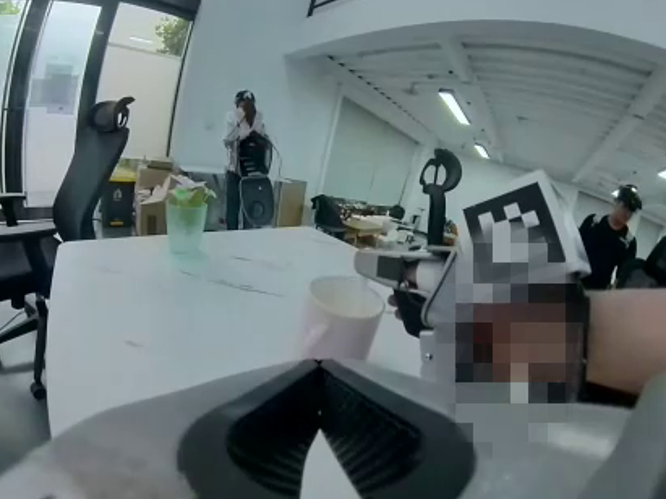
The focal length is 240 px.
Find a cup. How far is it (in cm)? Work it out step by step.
Pixel: (341, 319)
Endpoints: (309, 313), (379, 323)
Apparent span = sqrt((379 - 309)^2 + (323 - 313)^2) = 71 px
Actual span ≈ 6.7 cm
Distance from the camera = focal length * actual span / apparent span = 240 * 6.7 / 71 = 22.6 cm
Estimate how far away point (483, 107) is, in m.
2.893
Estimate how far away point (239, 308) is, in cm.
32.5
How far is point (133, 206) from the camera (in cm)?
225.7
